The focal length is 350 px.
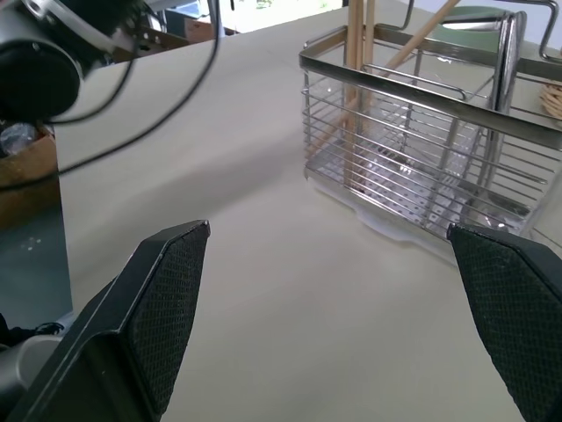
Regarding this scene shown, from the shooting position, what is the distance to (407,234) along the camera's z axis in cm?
30.1

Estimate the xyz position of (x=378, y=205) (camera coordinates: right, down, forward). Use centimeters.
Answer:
(9.0, -0.5, 30.6)

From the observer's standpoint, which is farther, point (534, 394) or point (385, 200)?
point (385, 200)

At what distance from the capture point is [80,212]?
0.369 metres

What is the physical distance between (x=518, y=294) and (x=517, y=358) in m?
0.013

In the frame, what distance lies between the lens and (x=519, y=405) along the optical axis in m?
0.070

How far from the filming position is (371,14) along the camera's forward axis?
0.317 m

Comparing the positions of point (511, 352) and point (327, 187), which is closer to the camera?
point (511, 352)

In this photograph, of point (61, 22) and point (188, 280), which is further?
point (61, 22)

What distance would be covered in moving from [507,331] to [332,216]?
0.847 ft

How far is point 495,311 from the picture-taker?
7.8 cm

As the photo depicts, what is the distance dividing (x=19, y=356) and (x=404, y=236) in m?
0.396

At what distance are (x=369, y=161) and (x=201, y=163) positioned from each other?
0.647 feet

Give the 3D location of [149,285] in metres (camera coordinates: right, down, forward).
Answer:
(-0.023, 0.014, 0.064)

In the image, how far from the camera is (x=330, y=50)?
29.6 centimetres

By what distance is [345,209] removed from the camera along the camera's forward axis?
13.22 inches

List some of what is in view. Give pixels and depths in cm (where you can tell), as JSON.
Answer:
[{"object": "chopsticks", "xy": [354, 44], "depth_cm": 30.1}, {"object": "basket", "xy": [421, 149]}]

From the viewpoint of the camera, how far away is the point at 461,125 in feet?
0.788
